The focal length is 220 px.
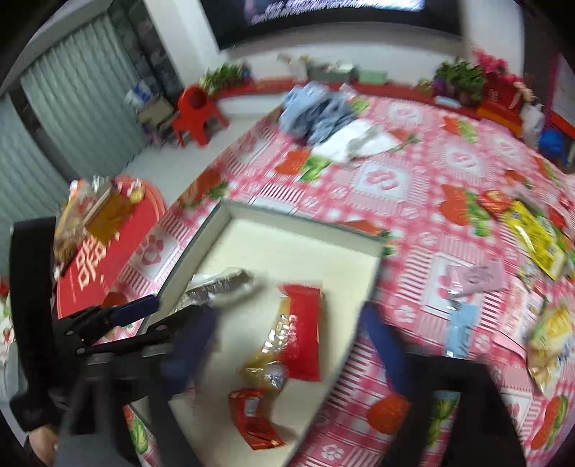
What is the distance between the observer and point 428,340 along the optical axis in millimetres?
166

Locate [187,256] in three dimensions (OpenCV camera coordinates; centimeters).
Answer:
(-12.6, 1.3, 25.1)

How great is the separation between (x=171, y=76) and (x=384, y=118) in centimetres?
258.8

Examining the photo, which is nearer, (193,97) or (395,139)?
(395,139)

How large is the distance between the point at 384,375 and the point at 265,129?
0.43 meters

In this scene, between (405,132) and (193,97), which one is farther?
(193,97)

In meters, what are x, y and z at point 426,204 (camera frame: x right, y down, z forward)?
(0.176, -0.054, 0.244)

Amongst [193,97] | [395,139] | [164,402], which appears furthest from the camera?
[193,97]

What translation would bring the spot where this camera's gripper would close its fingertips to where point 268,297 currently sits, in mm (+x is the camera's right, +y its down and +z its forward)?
(-23, 18, 99)

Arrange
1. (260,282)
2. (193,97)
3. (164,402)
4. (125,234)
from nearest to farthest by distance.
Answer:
(164,402) → (260,282) → (125,234) → (193,97)

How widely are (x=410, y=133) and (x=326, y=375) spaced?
0.41m

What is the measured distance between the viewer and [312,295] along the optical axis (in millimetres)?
196

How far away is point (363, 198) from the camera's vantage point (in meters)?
0.27

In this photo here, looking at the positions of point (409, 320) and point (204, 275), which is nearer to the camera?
point (409, 320)

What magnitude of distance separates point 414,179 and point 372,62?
4.588 ft

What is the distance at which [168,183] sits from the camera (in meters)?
1.51

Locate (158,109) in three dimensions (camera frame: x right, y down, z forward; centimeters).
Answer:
(-143.8, -149.9, 177.6)

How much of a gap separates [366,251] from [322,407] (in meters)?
0.16

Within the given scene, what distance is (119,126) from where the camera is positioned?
190.8cm

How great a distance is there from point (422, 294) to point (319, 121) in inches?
12.07

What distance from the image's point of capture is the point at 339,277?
0.732 ft

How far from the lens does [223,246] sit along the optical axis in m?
0.28

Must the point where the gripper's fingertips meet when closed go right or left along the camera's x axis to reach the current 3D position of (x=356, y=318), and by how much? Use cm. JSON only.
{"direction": "right", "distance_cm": 6.2}

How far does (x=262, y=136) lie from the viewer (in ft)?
1.26

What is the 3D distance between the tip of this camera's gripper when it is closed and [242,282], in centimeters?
10.0

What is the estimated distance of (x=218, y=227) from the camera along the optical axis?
0.29 metres

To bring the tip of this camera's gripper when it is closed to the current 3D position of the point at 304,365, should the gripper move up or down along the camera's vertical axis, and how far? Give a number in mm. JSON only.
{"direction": "down", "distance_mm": 65}
